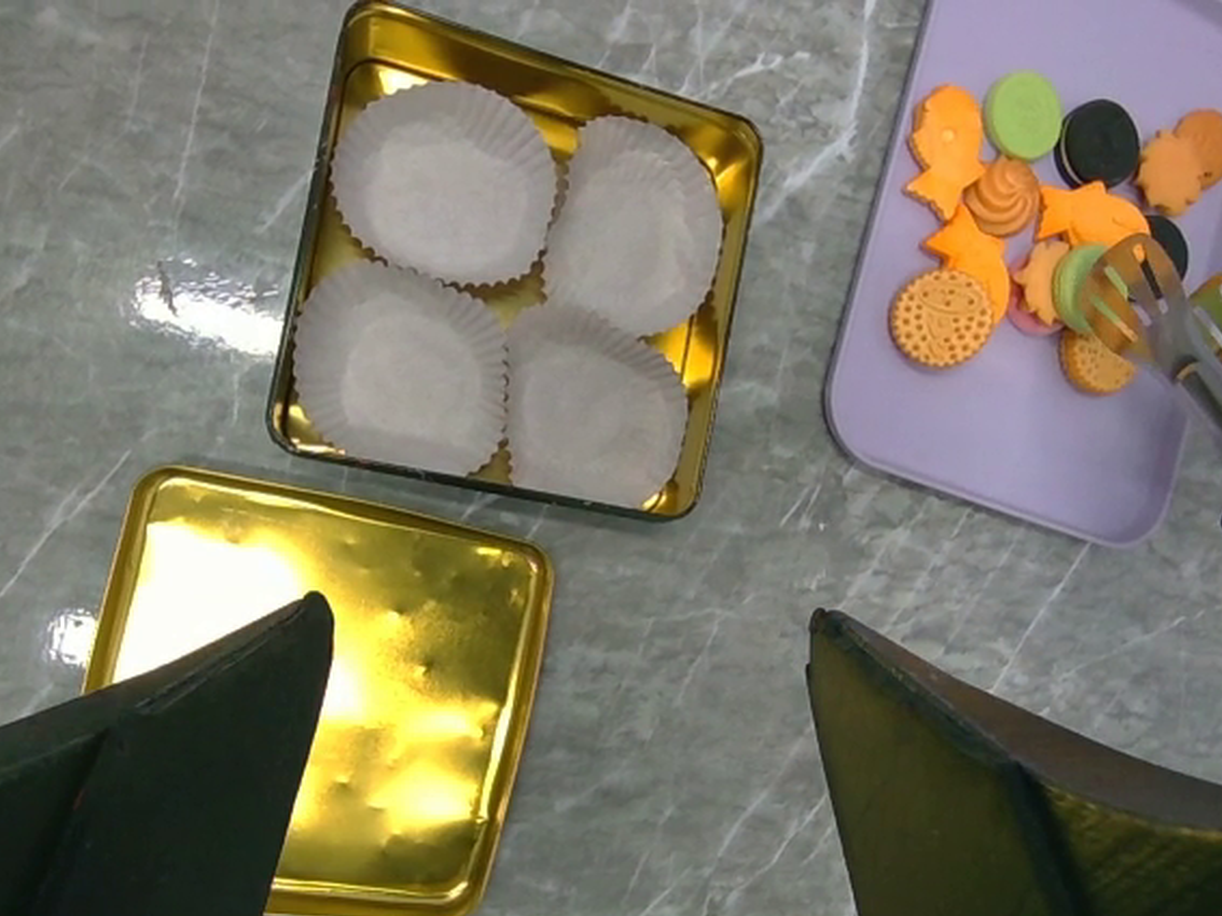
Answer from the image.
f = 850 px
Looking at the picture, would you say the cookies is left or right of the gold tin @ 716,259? Right.
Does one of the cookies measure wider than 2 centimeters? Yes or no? Yes.
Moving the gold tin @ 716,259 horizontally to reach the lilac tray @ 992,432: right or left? Right.
